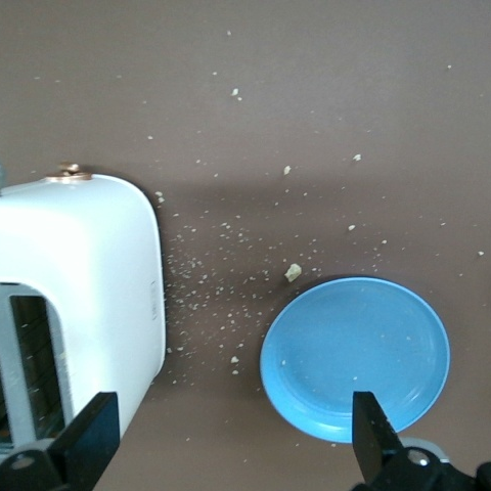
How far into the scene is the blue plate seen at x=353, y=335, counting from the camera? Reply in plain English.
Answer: The distance from the camera to the blue plate is 43 cm.
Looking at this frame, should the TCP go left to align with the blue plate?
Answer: No.
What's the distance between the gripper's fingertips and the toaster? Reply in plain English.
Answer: The distance from the fingertips to the toaster is 15 cm.
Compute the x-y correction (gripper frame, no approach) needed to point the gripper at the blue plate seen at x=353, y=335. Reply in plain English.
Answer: The sideways and vertical offset from the gripper's axis to the blue plate seen at x=353, y=335 is 11 cm to the right and 5 cm down.
